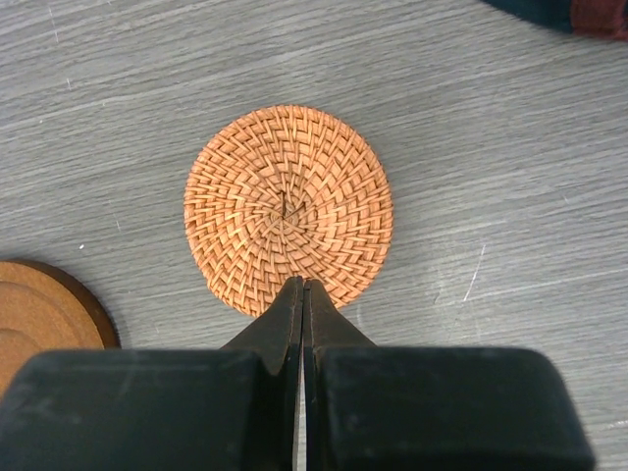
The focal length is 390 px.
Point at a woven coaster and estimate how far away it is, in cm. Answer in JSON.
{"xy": [288, 198], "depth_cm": 17.0}
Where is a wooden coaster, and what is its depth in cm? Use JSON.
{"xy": [49, 311], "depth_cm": 18.7}
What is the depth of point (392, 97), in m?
0.173
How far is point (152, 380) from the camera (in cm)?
3.2
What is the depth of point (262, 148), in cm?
17.0
